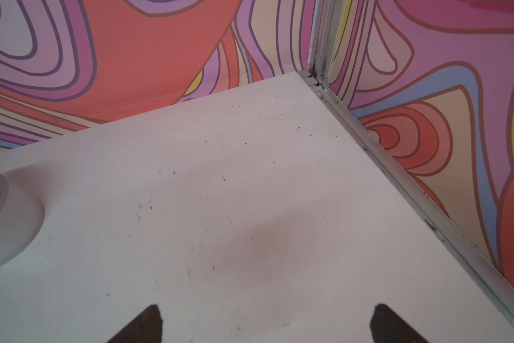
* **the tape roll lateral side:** left
